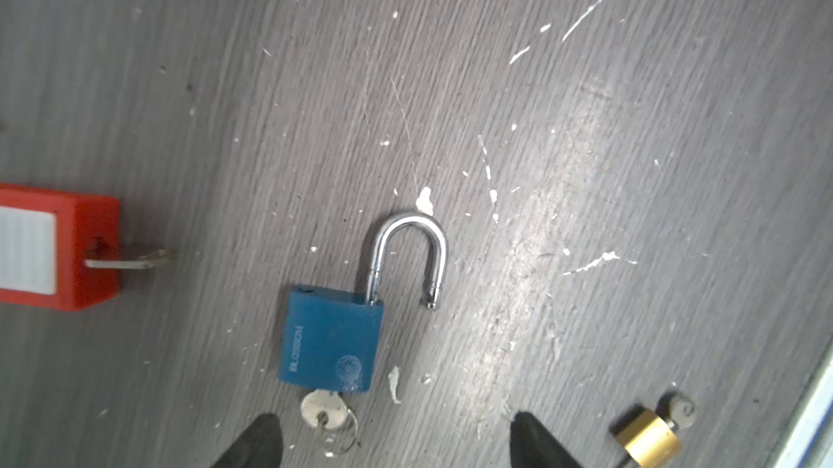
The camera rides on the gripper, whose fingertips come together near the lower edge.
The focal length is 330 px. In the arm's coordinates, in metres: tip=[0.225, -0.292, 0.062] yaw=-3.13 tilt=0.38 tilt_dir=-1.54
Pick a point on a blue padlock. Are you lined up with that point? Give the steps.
Blue padlock: pixel (332, 341)
Going straight down, the gripper lands at: (390, 358)
Gap right in the picture ~ -0.023 m
Gap up in the picture ~ 0.012 m
Picture right, in the arm's axes = (cos(yaw), sin(yaw)) = (cos(-3.13), sin(-3.13)) = (-1.000, -0.012)
Picture up, in the arm's axes = (-sin(yaw), cos(yaw)) = (0.012, -1.000)
Move = gap right * picture right + gap up * picture up = -0.023 * (-1.000, -0.012) + 0.012 * (0.012, -1.000) = (0.023, -0.012) m
New position = tip + move = (0.225, -0.292) + (0.023, -0.012) = (0.248, -0.304) m
Distance to move = sqrt(0.023**2 + (-0.012)**2) = 0.026 m
Lined up (within 0.02 m)? 0.026 >= 0.02, so no
